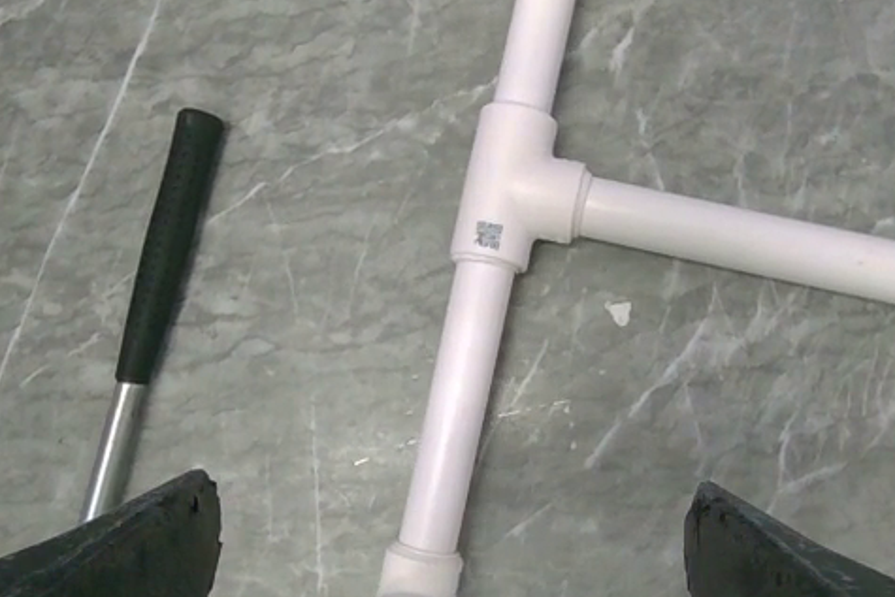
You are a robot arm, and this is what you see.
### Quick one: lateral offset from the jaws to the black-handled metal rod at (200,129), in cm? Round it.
Should be 12 cm left.

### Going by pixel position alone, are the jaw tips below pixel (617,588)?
No.

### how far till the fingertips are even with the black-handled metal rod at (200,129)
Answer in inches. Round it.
Looks like 9 in.

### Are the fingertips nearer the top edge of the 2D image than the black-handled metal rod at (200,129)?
No.

